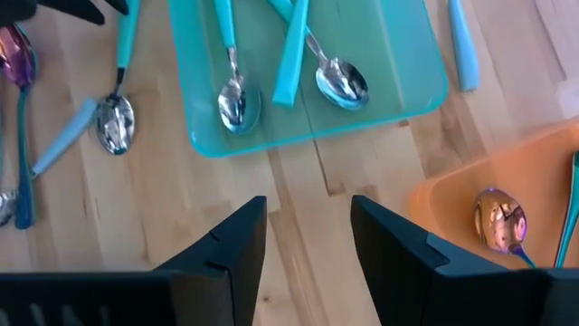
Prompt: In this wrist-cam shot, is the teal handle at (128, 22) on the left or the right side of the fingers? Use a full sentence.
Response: To grasp the teal handle at (128, 22), the jaws have to slide left.

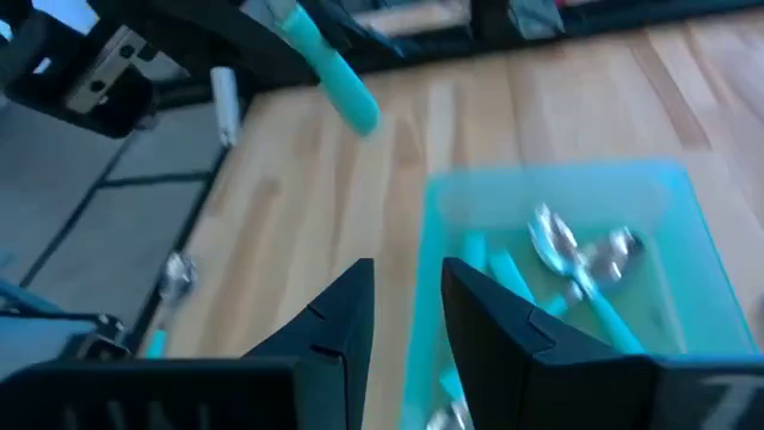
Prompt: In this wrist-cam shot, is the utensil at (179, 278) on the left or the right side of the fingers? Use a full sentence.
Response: To grasp the utensil at (179, 278), the jaws have to slide left.

